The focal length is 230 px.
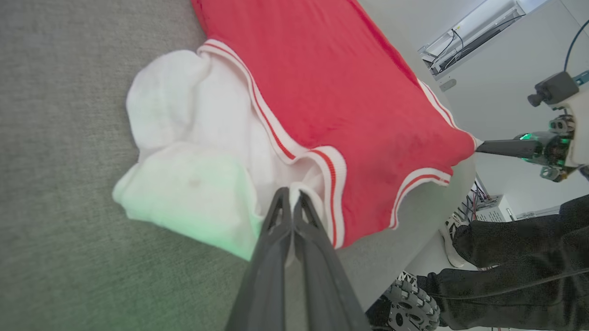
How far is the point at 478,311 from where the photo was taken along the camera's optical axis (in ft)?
1.621

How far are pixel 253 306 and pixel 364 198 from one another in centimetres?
14.8

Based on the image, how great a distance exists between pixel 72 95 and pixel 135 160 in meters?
0.043

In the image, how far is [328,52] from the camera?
0.792 ft

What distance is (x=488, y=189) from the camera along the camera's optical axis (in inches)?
46.82

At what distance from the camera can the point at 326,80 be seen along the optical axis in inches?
8.70

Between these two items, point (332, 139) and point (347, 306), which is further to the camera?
point (332, 139)

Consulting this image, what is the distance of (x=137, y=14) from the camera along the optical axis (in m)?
0.136

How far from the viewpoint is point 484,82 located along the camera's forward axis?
1.102 m

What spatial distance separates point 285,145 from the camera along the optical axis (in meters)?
0.154

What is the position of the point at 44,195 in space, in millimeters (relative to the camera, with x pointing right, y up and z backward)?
(-105, -13, -90)

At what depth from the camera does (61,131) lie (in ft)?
0.321

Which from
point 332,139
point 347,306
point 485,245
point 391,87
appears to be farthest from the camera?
point 485,245

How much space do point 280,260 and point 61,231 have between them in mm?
96

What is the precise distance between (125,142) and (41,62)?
0.055 meters

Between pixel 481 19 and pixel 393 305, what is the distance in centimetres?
135.3

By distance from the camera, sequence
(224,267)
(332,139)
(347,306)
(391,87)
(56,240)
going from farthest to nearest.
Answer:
(391,87)
(332,139)
(224,267)
(56,240)
(347,306)

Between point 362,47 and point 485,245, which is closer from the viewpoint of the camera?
point 362,47

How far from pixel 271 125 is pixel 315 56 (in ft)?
0.367

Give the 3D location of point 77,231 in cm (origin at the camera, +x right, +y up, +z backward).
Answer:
(-9.3, -2.8, -9.4)

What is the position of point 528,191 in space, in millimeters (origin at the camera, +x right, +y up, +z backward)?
(1130, -126, -1075)

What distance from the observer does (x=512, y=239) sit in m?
0.738
